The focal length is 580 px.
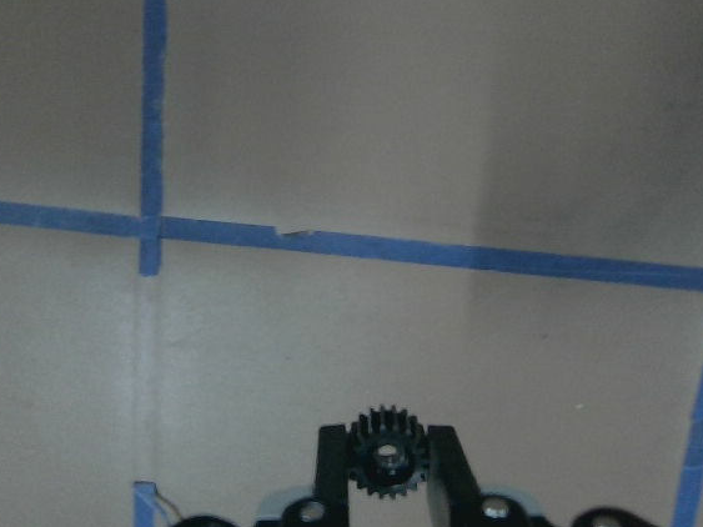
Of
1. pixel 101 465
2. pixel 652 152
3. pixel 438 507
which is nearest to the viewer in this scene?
pixel 438 507

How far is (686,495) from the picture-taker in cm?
26.0

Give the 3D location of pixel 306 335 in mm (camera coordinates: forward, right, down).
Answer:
(257, -20, 32)

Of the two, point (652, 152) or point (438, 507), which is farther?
point (652, 152)

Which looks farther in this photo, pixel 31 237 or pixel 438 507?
pixel 31 237

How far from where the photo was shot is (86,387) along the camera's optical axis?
26.9 centimetres

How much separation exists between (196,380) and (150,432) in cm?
3.6

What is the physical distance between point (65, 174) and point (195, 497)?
0.16 m

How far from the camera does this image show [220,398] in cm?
26.6

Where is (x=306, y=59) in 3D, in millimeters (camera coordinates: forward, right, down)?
(233, -18, -83)

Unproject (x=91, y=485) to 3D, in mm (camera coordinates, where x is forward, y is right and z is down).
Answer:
(280, -125, 107)

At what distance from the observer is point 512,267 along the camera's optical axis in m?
0.24

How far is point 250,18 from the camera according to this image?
23.1 cm

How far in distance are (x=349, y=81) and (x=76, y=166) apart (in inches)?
4.86

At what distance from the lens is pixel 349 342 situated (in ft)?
0.84

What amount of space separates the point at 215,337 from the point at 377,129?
117 millimetres

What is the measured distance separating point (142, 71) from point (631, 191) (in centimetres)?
20.7

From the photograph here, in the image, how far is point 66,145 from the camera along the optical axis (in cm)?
24.7

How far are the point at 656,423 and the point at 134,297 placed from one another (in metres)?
0.24

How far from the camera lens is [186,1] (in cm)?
23.1

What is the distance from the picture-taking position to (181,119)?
24.1 cm

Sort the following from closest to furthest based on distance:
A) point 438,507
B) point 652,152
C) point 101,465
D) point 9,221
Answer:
point 438,507, point 652,152, point 9,221, point 101,465

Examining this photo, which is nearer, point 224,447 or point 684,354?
point 684,354
